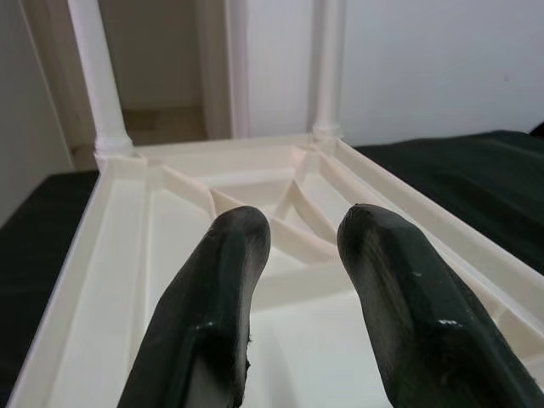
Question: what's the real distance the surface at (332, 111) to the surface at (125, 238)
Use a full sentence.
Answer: The real-world distance between the surface at (332, 111) and the surface at (125, 238) is approximately 36.3 cm.

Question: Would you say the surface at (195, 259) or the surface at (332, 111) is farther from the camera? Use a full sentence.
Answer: Comparing how far the surface at (195, 259) and the surface at (332, 111) are from the camera, the farther is the surface at (332, 111).

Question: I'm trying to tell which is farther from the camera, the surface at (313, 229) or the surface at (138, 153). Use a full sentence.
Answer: Between the surface at (138, 153) and the surface at (313, 229), the one that lies farther from the camera is the surface at (138, 153).

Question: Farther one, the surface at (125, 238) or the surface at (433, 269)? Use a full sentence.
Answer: As for the surface at (125, 238) and the surface at (433, 269), the farther away is the surface at (125, 238).

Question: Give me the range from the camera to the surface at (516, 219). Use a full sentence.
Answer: From where the picture was taken, the surface at (516, 219) is about 36.6 cm away.

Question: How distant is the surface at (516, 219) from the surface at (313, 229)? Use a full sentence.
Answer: The surface at (313, 229) and the surface at (516, 219) are 22.3 cm apart.

